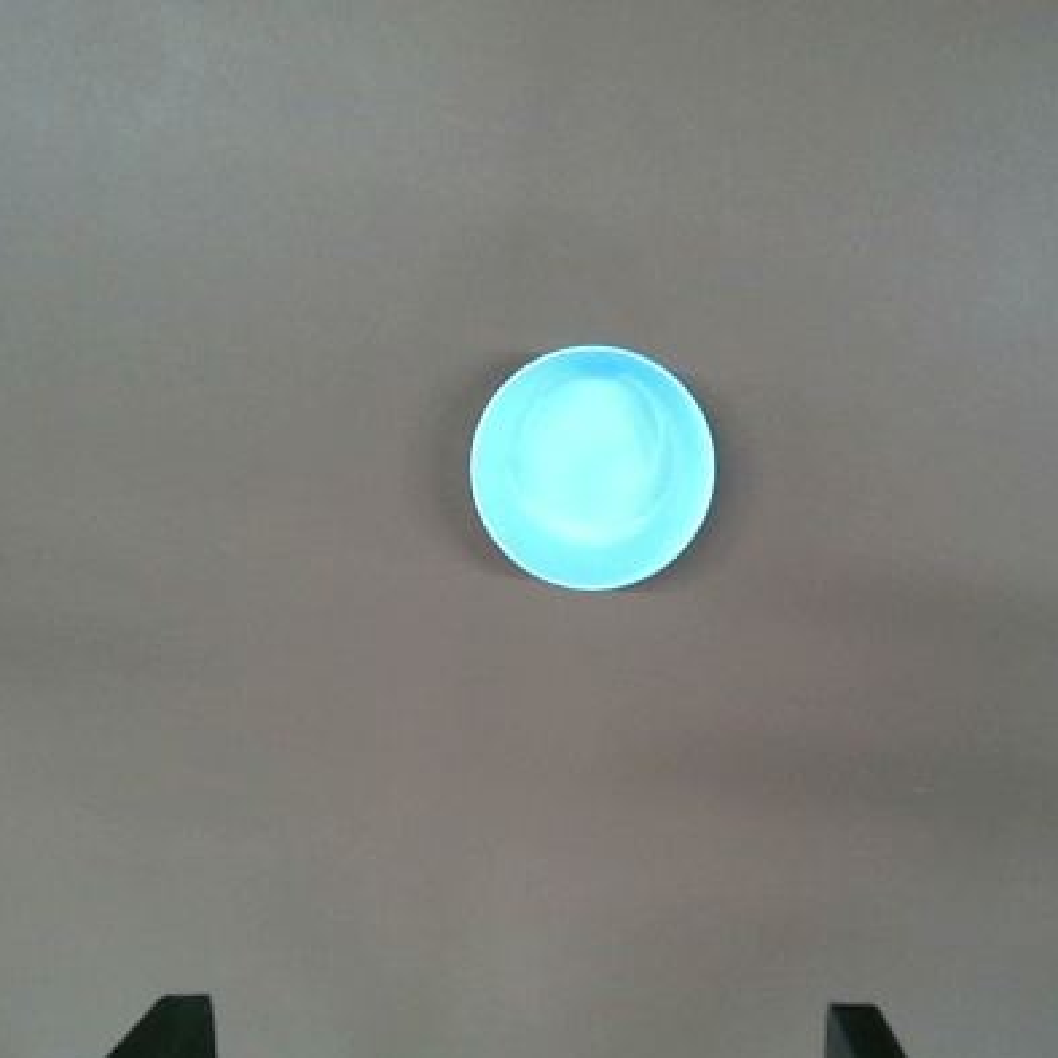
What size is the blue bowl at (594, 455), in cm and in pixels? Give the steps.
Physical span ~ 12.0 cm
Edges: (592, 347), (592, 589)
Span in pixels = 589 - 347 = 242 px
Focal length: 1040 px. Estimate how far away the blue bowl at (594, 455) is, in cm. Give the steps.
Distance from the camera = focal length * physical span / span in pixels = 1040 * 12.0 / 242 = 51.6 cm
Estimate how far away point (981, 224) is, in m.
0.513
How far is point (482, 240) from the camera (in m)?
0.514
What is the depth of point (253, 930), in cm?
64.1
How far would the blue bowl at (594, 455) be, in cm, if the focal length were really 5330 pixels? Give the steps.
Distance from the camera = focal length * physical span / span in pixels = 5330 * 12.0 / 242 = 264.3 cm
